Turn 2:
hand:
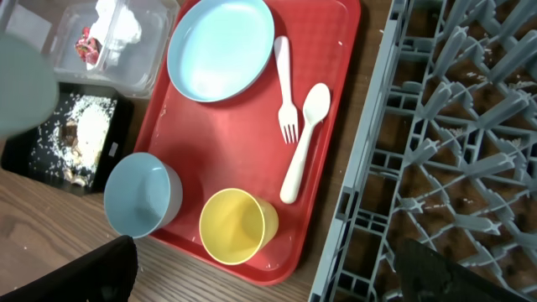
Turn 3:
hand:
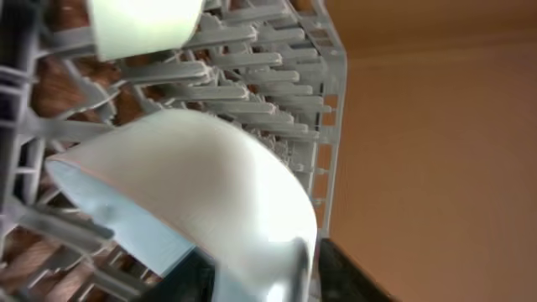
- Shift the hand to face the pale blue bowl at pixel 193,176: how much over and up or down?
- Left 23mm, then up 27mm
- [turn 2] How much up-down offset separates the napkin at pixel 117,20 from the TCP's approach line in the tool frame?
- Up 80mm
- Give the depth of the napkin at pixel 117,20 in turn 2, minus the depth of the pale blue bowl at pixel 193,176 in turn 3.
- 309mm
